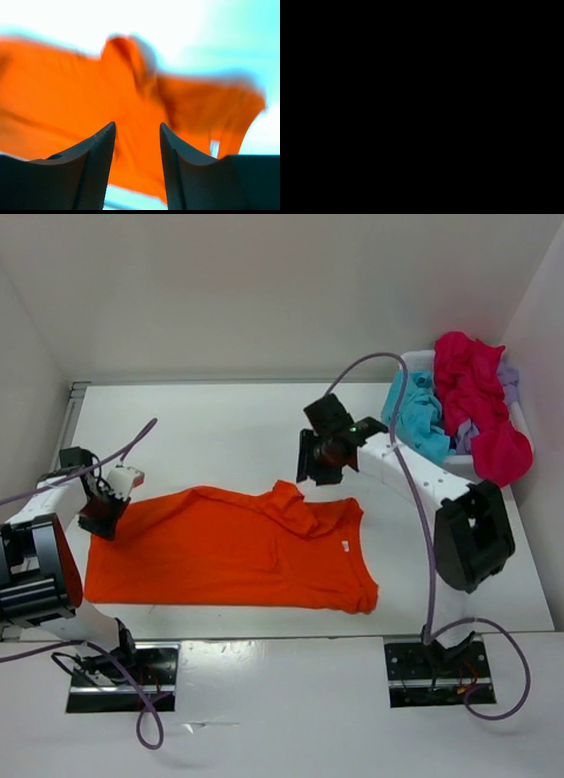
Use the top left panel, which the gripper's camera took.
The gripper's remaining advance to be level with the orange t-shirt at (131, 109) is 8 cm.
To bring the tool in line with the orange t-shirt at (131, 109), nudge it left.
